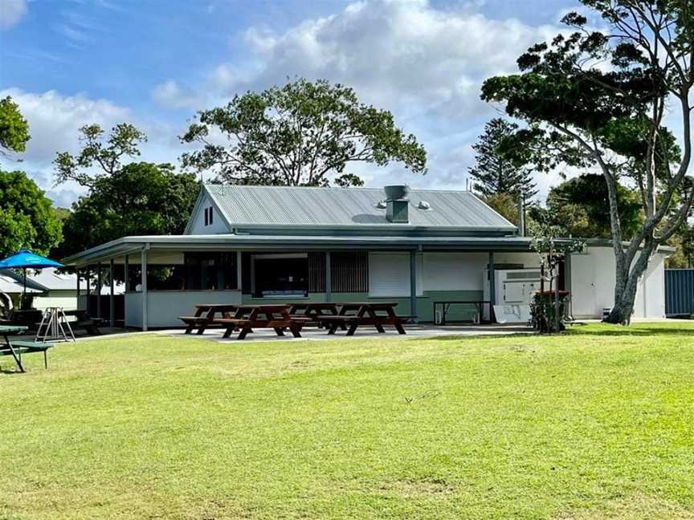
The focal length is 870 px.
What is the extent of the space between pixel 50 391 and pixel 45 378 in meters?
1.37

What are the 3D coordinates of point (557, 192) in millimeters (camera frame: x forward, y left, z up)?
(50375, -12173, 3933)

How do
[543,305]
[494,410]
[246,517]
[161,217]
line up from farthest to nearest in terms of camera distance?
[161,217] > [543,305] > [494,410] > [246,517]

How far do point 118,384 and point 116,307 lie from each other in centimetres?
1897

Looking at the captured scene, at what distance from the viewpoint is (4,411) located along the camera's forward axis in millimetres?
8602

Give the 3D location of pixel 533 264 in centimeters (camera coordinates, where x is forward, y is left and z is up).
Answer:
(2797, -601, -14)

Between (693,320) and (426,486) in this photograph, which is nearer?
(426,486)

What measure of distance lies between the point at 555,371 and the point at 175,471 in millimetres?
4805

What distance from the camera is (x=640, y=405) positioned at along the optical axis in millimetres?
7051

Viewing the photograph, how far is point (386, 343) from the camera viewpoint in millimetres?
15102

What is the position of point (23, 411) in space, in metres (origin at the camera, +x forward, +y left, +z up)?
(8.55, 3.18, -1.49)

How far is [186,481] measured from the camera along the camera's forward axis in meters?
5.60

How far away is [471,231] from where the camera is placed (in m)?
28.8

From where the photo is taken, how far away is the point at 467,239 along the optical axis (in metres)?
25.1

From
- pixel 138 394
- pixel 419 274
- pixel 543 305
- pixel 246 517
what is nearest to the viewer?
pixel 246 517

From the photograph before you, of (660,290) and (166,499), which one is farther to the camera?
(660,290)

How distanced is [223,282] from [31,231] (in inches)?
341

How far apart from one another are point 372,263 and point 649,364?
53.0ft

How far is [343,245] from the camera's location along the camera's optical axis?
23766 mm

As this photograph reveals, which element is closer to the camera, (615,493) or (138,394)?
(615,493)

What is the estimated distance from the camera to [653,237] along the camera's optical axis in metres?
22.6

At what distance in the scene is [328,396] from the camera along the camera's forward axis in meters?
8.39

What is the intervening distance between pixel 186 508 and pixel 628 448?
2869 mm
